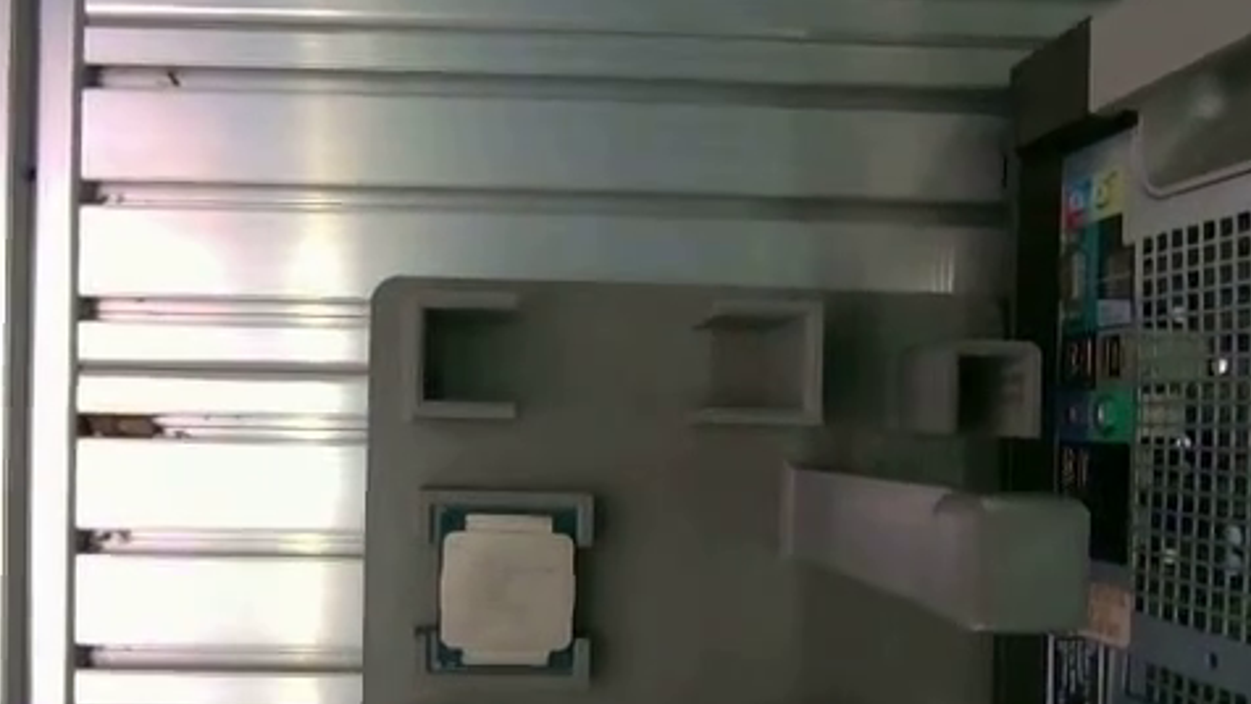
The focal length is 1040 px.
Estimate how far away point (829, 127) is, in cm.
35.7
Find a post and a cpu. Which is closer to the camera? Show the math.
Post: pixel (936, 539), depth: about 23.0 cm
Cpu: pixel (508, 589), depth: about 33.5 cm
Depths: 23.0 < 33.5
Closer: post
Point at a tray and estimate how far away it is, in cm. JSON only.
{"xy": [700, 568], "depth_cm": 35.2}
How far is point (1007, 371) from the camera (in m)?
0.324
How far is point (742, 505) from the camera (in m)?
0.352
